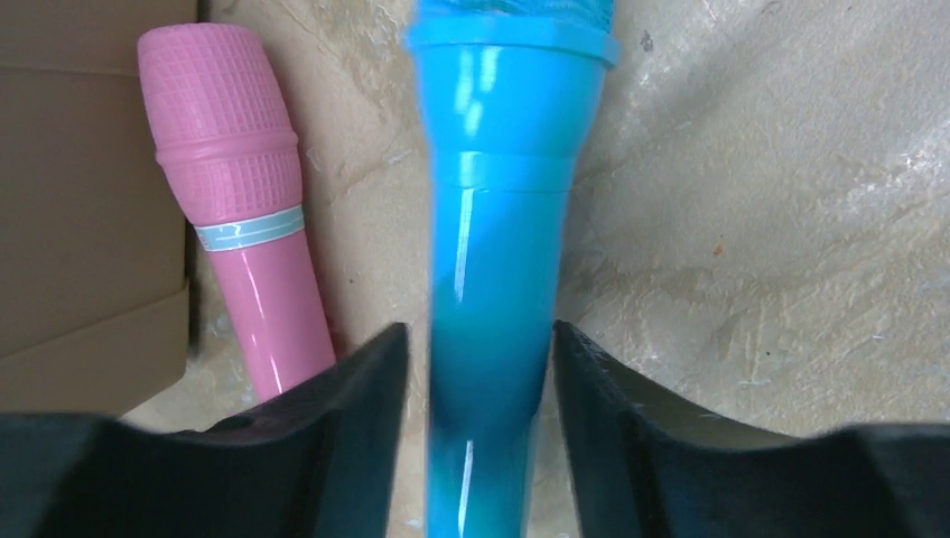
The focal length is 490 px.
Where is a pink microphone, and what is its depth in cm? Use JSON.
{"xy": [222, 131], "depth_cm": 15.3}
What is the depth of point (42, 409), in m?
0.171
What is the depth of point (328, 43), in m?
0.170
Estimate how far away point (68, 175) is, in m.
0.154
